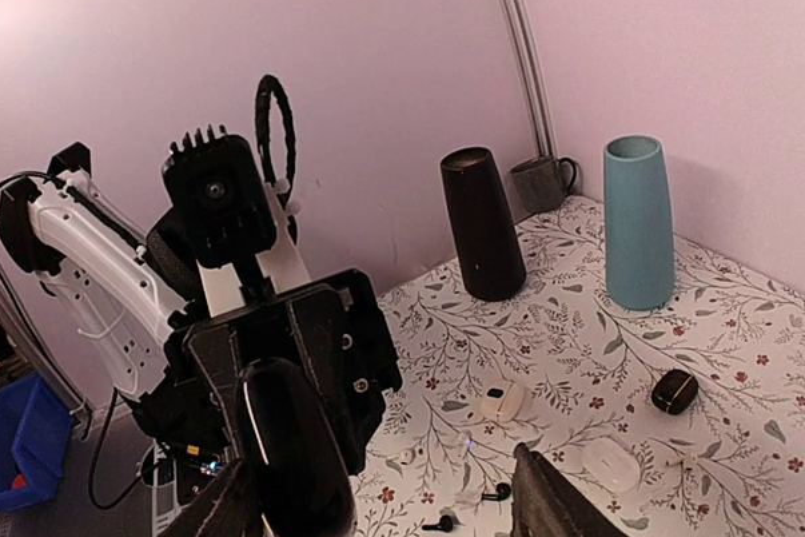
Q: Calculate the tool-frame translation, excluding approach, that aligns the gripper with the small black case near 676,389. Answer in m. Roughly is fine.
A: right by 0.31 meters and down by 0.21 meters
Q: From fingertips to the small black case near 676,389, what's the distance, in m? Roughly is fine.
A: 0.44 meters
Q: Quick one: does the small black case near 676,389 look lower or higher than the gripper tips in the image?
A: higher
